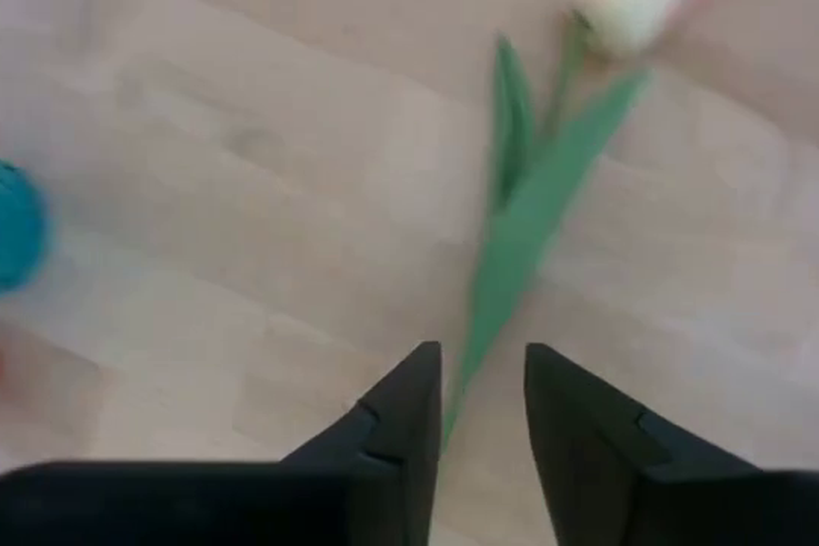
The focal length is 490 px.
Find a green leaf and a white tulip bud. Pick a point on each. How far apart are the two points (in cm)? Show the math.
Green leaf: pixel (514, 123), depth ≈ 16.7 cm
White tulip bud: pixel (628, 21), depth ≈ 15.2 cm
Difference in the image plane ≈ 4.3 cm
Depth difference = 16.7 − 15.2 = 1.5 cm
Distance = √(difference in the image plane² + depth difference²) = √(4.3² + 1.5²) = 4.6 cm
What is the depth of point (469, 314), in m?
0.17
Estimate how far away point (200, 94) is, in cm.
17.9
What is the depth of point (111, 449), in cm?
18.6
